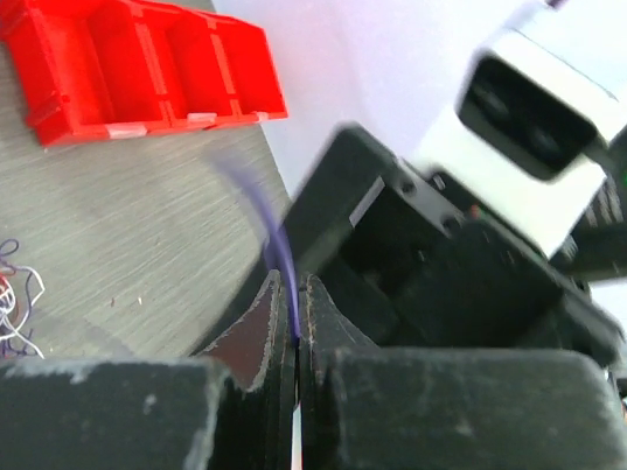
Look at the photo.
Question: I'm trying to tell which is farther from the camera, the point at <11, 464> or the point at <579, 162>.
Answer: the point at <579, 162>

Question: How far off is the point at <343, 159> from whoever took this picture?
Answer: approx. 15.8 centimetres

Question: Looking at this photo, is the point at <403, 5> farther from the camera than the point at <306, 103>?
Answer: nope

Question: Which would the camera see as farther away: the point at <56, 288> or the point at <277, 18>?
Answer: the point at <277, 18>

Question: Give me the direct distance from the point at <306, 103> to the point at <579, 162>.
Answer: approx. 67.2 centimetres

